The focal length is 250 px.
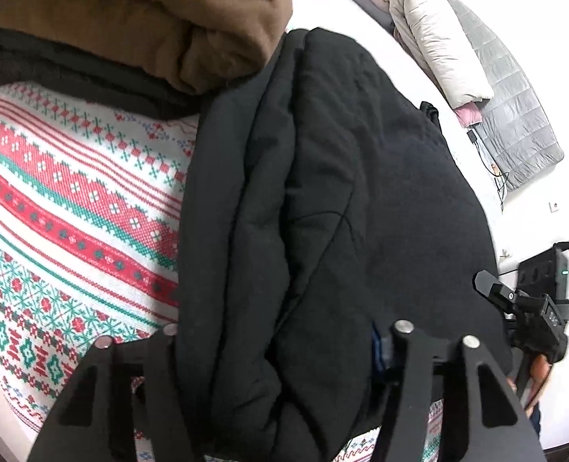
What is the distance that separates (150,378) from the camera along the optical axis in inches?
2.47

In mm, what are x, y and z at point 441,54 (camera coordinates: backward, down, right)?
(-861, -953, 855)

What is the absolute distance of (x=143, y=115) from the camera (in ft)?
0.43

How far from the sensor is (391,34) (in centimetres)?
101.7

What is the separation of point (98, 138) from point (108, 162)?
2.0 cm

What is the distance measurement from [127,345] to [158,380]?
27 millimetres

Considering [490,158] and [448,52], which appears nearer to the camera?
[448,52]

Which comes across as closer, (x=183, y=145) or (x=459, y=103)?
(x=183, y=145)

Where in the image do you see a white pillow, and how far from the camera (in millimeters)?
[428,36], 847 millimeters

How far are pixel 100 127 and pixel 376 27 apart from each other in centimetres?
137.7

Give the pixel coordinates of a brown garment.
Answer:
(157, 28)

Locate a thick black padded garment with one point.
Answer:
(336, 208)

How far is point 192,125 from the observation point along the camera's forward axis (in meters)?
0.15

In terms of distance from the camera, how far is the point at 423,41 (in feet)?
2.88

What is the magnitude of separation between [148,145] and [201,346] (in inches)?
4.80

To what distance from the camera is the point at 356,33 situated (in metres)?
0.55

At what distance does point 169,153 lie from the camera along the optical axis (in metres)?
0.14

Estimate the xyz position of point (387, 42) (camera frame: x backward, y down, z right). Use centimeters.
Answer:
(-78.7, -84.6, 46.5)

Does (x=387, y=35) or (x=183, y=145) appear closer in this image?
(x=183, y=145)

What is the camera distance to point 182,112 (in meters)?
0.15
